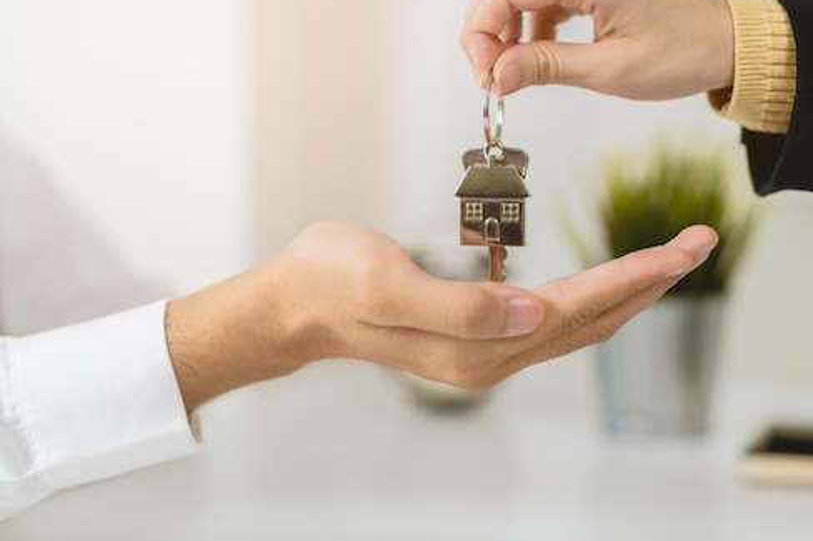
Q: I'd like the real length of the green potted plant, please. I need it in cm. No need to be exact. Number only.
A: 17
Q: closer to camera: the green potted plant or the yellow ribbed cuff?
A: yellow ribbed cuff
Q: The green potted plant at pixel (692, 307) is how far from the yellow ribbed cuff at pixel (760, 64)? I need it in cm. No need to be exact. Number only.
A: 30
